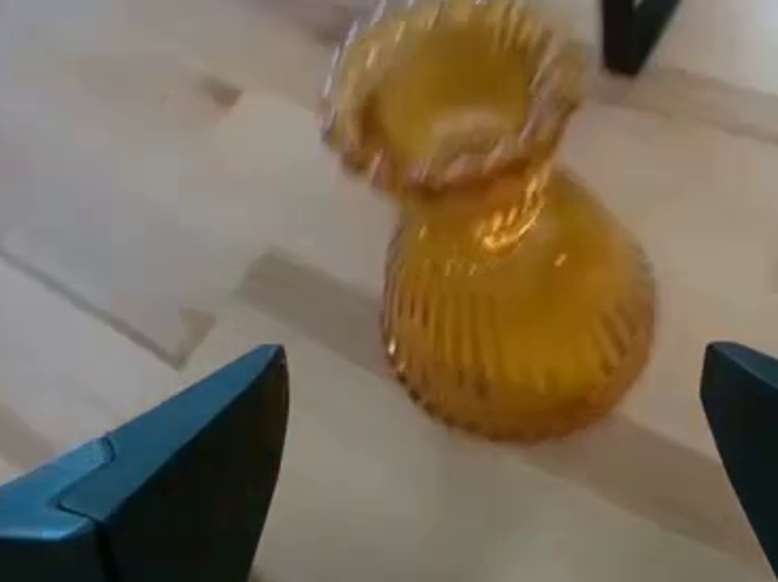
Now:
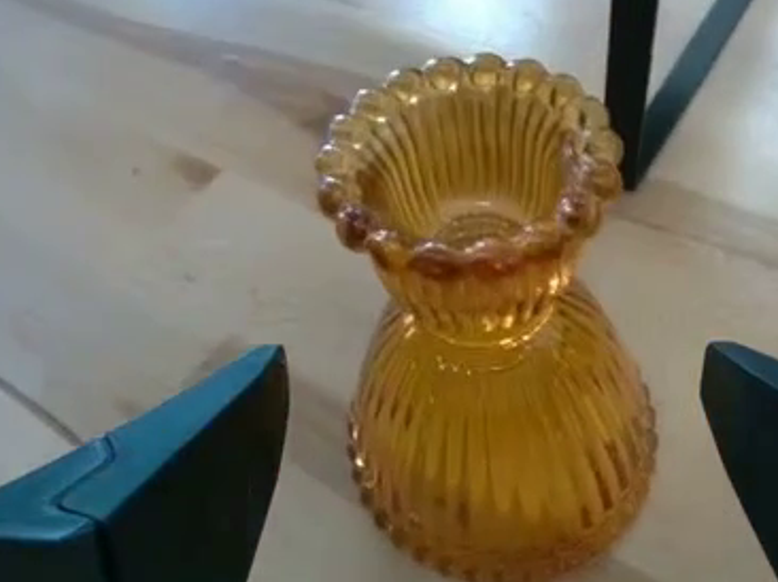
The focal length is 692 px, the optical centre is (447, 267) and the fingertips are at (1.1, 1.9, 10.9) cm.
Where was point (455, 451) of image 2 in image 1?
[468, 337]
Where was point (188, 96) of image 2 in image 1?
[207, 18]
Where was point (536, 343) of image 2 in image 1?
[530, 237]
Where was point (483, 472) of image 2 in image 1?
[494, 353]
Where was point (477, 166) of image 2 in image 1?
[462, 86]
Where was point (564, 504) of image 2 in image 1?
[568, 375]
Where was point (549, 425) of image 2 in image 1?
[549, 309]
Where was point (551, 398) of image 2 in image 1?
[549, 285]
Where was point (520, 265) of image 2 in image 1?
[495, 178]
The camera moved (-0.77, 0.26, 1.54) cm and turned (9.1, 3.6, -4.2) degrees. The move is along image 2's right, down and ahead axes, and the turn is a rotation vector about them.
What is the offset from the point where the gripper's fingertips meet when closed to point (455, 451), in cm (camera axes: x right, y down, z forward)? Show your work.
In image 1: (468, 337)
Lens distortion: small
Corrected for the turn = (468, 337) rotated by (-9.1, -3.6, 4.2) degrees = (415, 451)
Parallax in x = 415 - 455 = -40 px
Pixels from centre = 415 - 447 = -32 px
Depth = (focal length * move right - pixels from centre * move ahead) / parallax = (692 * (-0.77) - (-32) * 1.54) / (-40) = (-532.84 - (-49.28)) / (-40) = -483.56 / (-40) = 12.1 cm
Right of the camera = (x - centre x) * depth / focal length = (455 - 447) * 12.1 / 692 = 0.1 cm
Down from the camera = (y - centre y) * depth / focal length = (451 - 267) * 12.1 / 692 = 3.2 cm
From the fingertips = (right, down, depth) - fingertips = (0.1, 3.2, 12.1) - (1.1, 1.9, 10.9) = (-1.0, 1.3, 1.2) cm
Between the fingers? maybe
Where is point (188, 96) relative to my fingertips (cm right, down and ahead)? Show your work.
In image 1: (207, 18)
Lens distortion: small, but there's too little parallax to triangulate reliably
Estimated depth ≈ 24.3 cm
Right of the camera = (x - centre x) * depth / focal length = (188 - 447) * 24.3 / 692 = -9.1 cm
Down from the camera = (y - centre y) * depth / focal length = (96 - 267) * 24.3 / 692 = -6.0 cm
From the fingertips = (right, down, depth) - fingertips = (-9.1, -6.0, 24.3) - (1.1, 1.9, 10.9) = (-10.2, -7.9, 13.4) cm
Between the fingers? no
